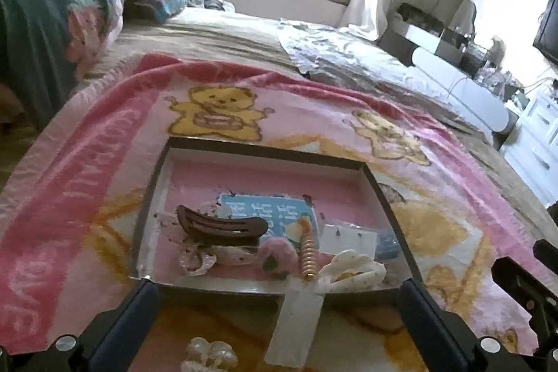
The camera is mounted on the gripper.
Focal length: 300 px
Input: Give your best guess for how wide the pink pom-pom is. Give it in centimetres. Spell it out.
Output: Four centimetres.
